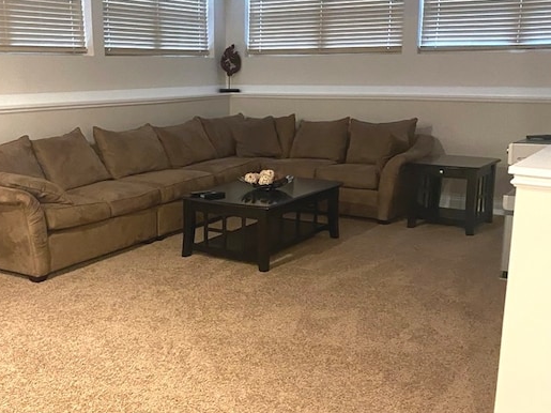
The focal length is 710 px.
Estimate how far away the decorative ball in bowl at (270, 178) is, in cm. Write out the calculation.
Edge pixels: (240, 180), (293, 180)
Physical size ≈ 37.4 cm
Size in the image = 293 - 240 = 53 px
Distance from the camera = focal length * physical size / size in the image = 710 * 37.4 / 53 = 501.0 cm
